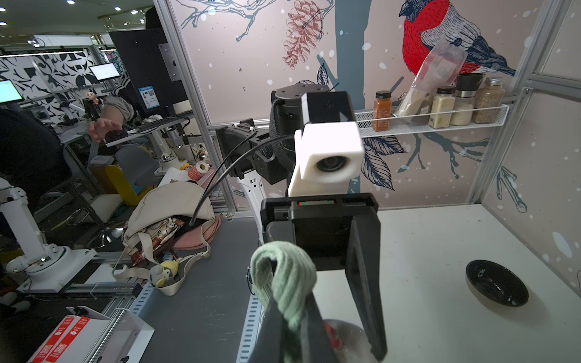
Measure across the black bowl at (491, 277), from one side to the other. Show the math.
Real span: about 8.6 cm
Edges: (488, 298), (505, 268)
Apparent span = sqrt((505 - 488)^2 + (298 - 268)^2) = 34 px
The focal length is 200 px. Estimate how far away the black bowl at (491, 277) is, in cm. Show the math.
Distance from the camera = focal length * real span / apparent span = 200 * 8.6 / 34 = 50.6 cm
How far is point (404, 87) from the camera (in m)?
0.66
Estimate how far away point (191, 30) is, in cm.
60.7
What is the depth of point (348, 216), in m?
0.17
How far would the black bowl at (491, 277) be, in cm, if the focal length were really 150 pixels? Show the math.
Distance from the camera = focal length * real span / apparent span = 150 * 8.6 / 34 = 37.9 cm
